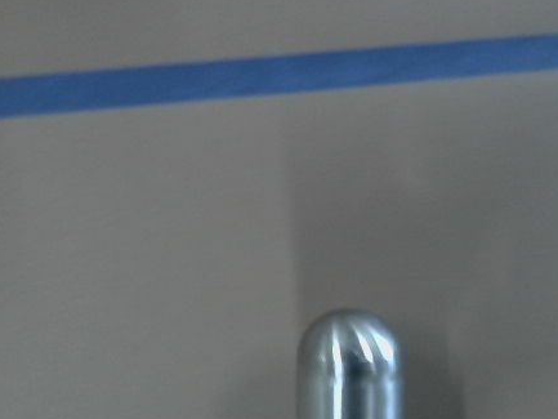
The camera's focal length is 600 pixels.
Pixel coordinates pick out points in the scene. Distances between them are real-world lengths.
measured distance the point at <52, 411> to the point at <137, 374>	1.0 inches
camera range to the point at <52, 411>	6.4 inches
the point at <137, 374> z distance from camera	6.4 inches
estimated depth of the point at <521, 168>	6.5 inches
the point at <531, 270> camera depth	6.6 inches
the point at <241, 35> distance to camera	6.2 inches
